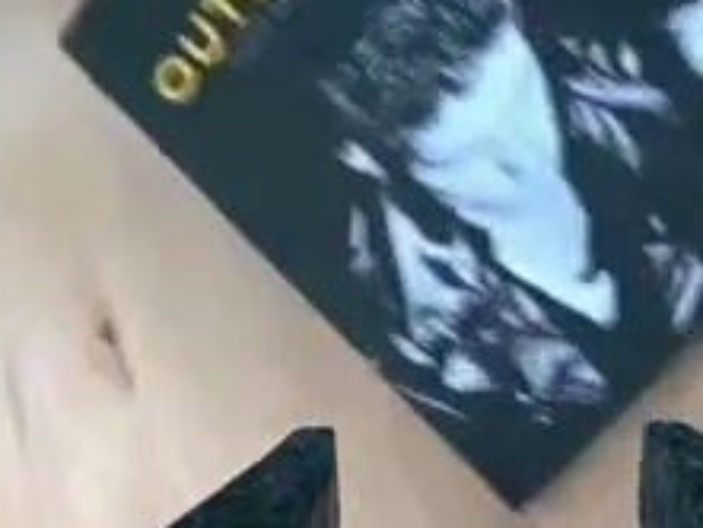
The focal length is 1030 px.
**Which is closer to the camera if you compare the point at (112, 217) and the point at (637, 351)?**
point at (637, 351)

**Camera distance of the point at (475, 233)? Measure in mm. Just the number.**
298

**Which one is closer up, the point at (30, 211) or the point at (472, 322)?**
point at (472, 322)

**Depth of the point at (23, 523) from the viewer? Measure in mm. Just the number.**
397

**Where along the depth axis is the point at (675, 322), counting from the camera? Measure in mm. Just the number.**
276

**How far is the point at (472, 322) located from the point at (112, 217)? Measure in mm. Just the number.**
163

